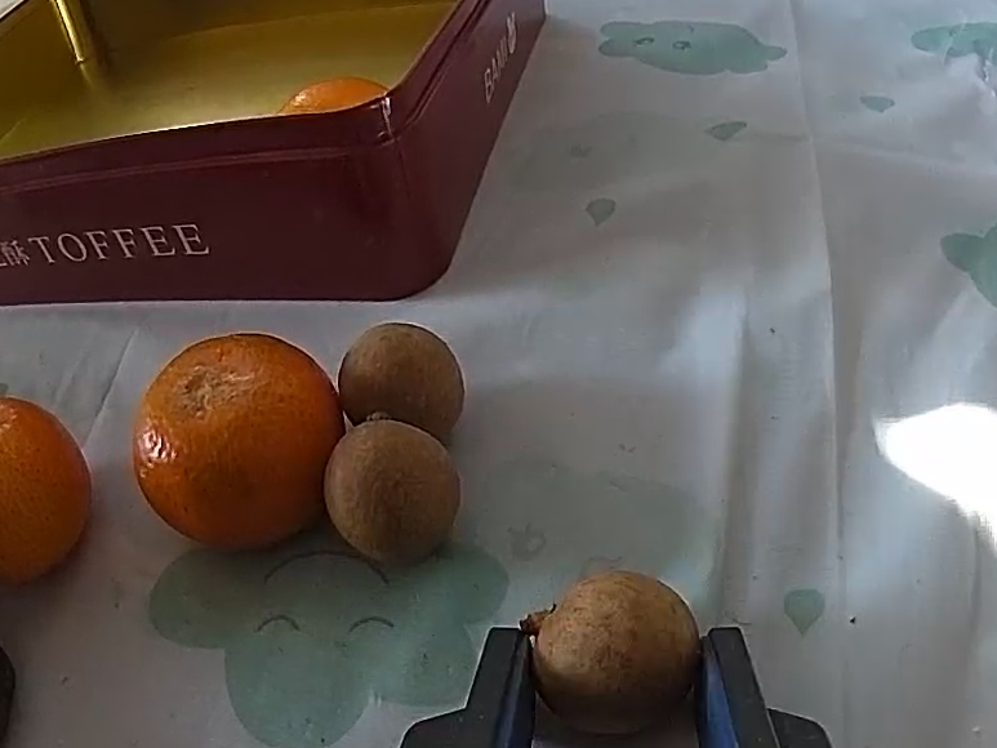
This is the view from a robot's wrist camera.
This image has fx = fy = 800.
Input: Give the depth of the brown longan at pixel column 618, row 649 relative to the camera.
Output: Roughly 0.11 m from the viewpoint.
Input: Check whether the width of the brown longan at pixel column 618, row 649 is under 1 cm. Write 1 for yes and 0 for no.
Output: 0
